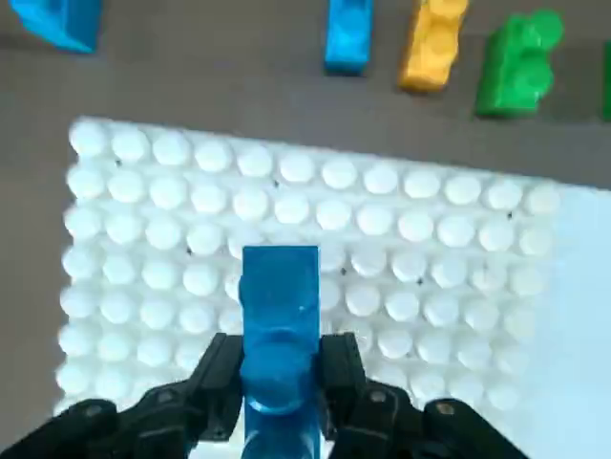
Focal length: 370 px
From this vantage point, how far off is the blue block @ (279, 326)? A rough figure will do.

Roughly 5 inches.

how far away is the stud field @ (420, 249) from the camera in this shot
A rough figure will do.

Roughly 11 inches.

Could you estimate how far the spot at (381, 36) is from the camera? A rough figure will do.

Roughly 12 inches.

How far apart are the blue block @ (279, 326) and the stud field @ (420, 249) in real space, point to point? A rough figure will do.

Roughly 7 inches.

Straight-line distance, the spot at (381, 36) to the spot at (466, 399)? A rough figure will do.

Roughly 12 inches.

